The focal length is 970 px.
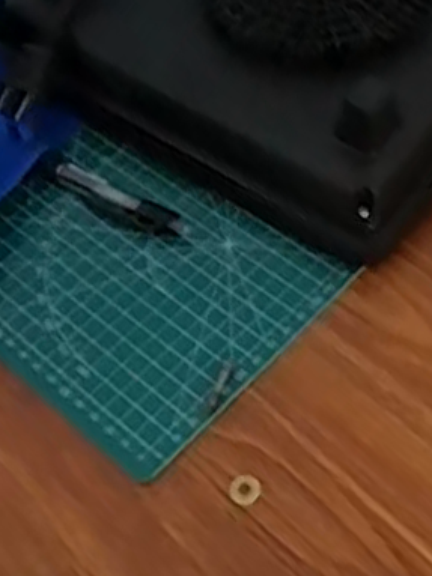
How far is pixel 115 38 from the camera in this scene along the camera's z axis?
53.7 cm

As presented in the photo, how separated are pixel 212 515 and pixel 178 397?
2.16 inches

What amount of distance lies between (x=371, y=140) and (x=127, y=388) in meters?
0.160

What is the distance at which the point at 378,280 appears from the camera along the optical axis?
451 mm

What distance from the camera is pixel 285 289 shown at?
1.482 feet

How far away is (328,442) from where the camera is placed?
0.413 meters

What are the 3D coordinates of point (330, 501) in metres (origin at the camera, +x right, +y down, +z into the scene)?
(0.047, 0.086, 0.401)

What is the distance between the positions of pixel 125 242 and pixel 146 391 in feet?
0.283

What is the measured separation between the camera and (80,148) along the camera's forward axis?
509mm

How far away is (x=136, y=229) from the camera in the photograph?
0.485 metres

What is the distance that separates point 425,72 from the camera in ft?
1.539

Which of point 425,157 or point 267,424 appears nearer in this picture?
point 267,424

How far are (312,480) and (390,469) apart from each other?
3.2 cm

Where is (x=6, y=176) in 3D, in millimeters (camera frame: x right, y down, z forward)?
(-106, -57, 495)

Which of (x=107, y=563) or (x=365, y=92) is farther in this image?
(x=365, y=92)

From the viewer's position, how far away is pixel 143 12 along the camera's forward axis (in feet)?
1.820

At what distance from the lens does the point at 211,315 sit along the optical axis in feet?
1.480

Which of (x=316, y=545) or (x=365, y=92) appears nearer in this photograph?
(x=316, y=545)

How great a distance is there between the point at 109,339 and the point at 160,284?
0.036 meters

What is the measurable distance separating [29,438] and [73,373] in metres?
0.034

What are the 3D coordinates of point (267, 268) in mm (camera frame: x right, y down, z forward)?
(24, -9, 461)
